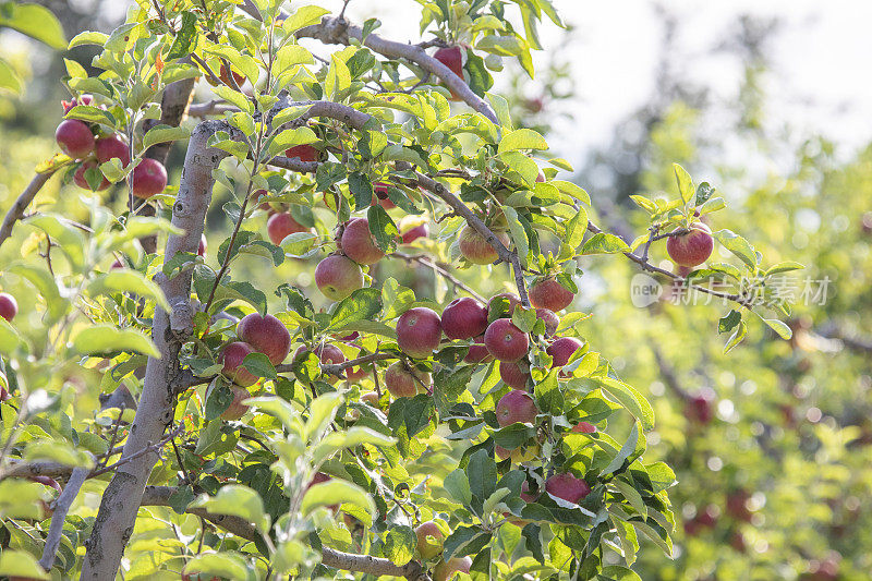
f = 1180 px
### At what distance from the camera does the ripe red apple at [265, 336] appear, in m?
1.497 metres

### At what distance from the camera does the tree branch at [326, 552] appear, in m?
1.527 metres

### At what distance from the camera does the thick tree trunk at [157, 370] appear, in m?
1.483 metres

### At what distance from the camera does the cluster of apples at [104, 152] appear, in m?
1.704 metres

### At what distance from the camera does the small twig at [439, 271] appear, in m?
1.883 metres

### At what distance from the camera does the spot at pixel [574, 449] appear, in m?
1.429 metres

